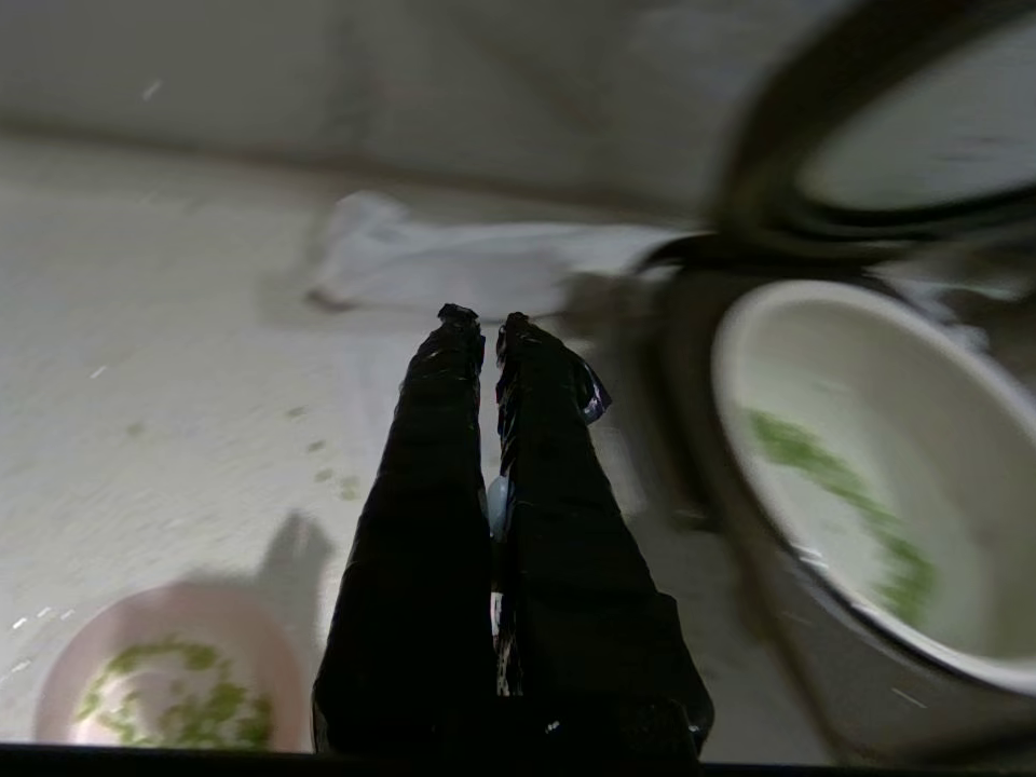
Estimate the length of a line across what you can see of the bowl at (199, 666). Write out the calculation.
True span ≈ 12.4 cm
Endpoints: (55, 663), (298, 669)
Span in pixels = √((298 - 55)² + (669 - 663)²) = 243 px
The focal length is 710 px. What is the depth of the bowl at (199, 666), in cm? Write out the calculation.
Depth = focal length × true span / span in pixels = 710 × 12.4 / 243 = 36.2 cm
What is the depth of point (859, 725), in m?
0.285
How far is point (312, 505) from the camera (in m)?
0.456
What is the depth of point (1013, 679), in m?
0.303
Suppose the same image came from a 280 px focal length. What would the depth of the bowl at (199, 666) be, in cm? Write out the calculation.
Depth = focal length × true span / span in pixels = 280 × 12.4 / 243 = 14.3 cm
